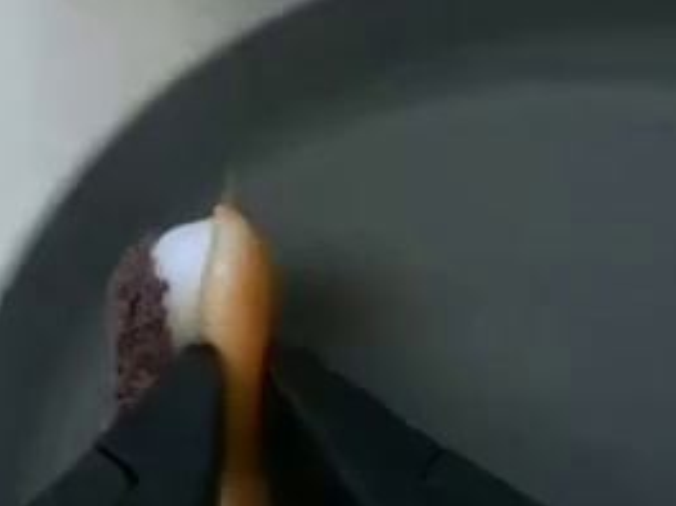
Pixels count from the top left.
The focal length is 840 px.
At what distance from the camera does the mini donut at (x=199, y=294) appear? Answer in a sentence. I'd estimate 0.104 meters.
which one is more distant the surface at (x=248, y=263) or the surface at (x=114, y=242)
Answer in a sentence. I think the surface at (x=114, y=242).
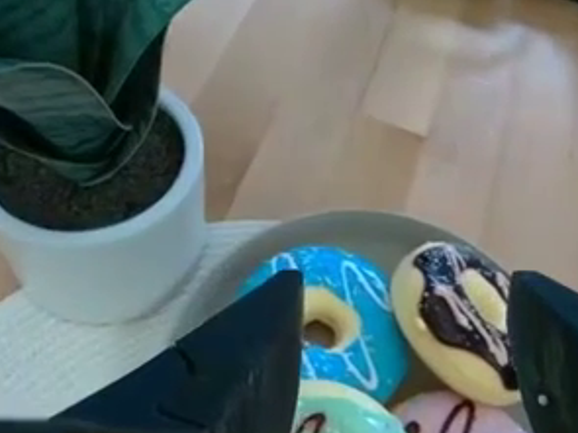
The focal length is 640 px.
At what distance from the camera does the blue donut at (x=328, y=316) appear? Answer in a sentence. I'd estimate 0.304 meters.
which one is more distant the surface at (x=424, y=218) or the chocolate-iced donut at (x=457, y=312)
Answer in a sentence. I think the surface at (x=424, y=218).
